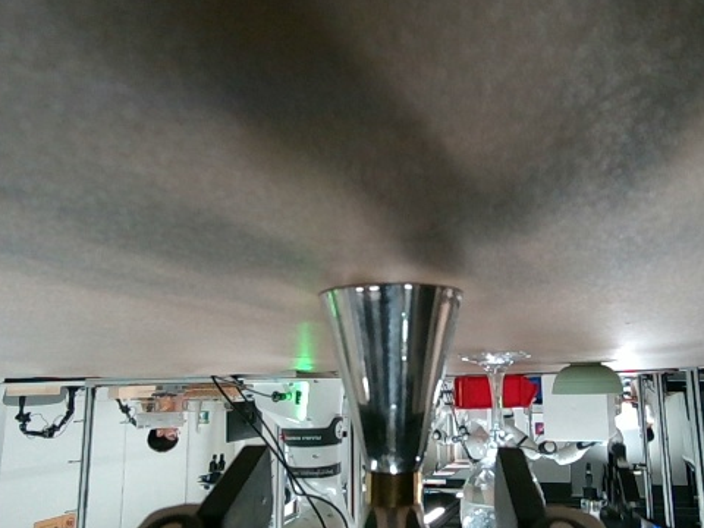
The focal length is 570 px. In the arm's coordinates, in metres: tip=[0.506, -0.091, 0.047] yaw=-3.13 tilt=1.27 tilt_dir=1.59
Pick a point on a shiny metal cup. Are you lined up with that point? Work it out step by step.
Shiny metal cup: at (393, 327)
Where the gripper would land if it went straight down: (376, 338)
Gap right in the picture ~ 0.006 m
Gap up in the picture ~ 0.024 m
Picture right, in the arm's axes = (cos(yaw), sin(yaw)) = (cos(-3.13), sin(-3.13)) = (-1.000, -0.012)
Picture up, in the arm's axes = (-sin(yaw), cos(yaw)) = (0.012, -1.000)
Move = gap right * picture right + gap up * picture up = 0.006 * (-1.000, -0.012) + 0.024 * (0.012, -1.000) = (-0.006, -0.024) m
Target = tip + move = (0.506, -0.091) + (-0.006, -0.024) = (0.500, -0.115) m
Length of the move = sqrt((-0.006)**2 + (-0.024)**2) = 0.025 m
Lined up (within 0.02 m)? 0.025 >= 0.02, so no
